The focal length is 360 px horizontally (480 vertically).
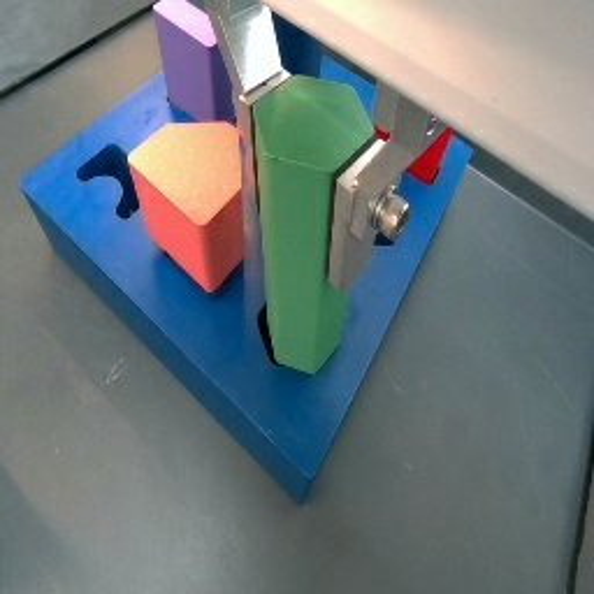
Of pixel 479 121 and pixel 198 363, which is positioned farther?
pixel 198 363

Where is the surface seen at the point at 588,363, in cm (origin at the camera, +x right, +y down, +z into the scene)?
(22.0, 3.7, 26.5)

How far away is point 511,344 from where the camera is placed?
0.266m

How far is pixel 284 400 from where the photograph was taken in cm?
18.3

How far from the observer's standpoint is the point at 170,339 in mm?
192

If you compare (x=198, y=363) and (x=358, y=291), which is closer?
(x=198, y=363)

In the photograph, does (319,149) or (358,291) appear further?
(358,291)

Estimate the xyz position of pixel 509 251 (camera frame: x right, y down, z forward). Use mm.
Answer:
(186, -29, 305)

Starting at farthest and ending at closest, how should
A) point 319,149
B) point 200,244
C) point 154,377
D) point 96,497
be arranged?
1. point 154,377
2. point 96,497
3. point 200,244
4. point 319,149

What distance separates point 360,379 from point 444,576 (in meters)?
0.097

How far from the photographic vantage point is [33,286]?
0.837 feet

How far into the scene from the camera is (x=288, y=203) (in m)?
0.120

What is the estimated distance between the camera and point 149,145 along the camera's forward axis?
0.586 feet

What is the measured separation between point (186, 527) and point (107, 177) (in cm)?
17.1

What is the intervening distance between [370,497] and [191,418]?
114mm

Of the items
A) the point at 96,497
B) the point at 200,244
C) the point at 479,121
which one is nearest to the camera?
the point at 479,121

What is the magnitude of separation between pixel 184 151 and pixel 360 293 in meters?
0.113

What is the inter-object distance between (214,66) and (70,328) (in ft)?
0.532

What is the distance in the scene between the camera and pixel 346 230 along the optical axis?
4.64 inches

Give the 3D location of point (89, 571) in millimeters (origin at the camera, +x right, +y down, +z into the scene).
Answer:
(-105, 108, 188)

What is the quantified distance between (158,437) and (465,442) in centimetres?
19.4

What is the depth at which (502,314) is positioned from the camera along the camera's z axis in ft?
0.908

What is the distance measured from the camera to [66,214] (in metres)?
0.220
